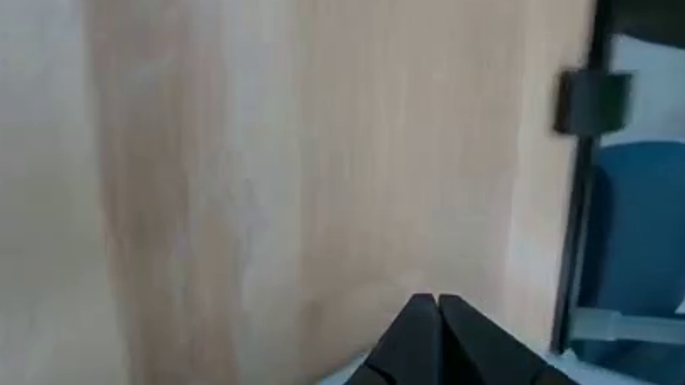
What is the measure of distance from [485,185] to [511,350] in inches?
5.22

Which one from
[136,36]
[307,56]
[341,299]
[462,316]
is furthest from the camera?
[341,299]

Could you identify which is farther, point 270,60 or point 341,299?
point 341,299

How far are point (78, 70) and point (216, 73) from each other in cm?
2.9

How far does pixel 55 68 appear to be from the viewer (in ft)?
0.355

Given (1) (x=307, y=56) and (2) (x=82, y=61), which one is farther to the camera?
(1) (x=307, y=56)

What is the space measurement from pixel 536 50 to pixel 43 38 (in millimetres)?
165

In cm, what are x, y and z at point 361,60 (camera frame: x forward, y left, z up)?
(15.4, -0.6, 3.6)

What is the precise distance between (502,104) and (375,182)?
0.215 feet

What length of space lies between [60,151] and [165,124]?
2.2cm

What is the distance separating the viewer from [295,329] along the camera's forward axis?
0.157m

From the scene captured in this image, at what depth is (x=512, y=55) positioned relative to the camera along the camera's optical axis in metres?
0.198

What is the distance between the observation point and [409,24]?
163mm

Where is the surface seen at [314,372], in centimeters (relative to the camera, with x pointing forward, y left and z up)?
(16.4, 0.8, -5.4)

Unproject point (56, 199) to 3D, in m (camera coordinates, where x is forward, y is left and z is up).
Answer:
(0.113, 0.056, -0.001)

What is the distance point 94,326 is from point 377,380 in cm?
7.9

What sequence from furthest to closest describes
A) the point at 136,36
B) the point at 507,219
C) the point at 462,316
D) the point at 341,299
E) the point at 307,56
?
the point at 507,219, the point at 341,299, the point at 307,56, the point at 136,36, the point at 462,316

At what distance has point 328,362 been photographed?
167 mm

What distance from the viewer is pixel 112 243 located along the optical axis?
0.398ft

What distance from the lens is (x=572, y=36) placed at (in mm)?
220

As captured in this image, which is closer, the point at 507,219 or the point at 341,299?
the point at 341,299

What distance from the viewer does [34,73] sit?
0.106 m

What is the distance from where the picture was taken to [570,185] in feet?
0.797
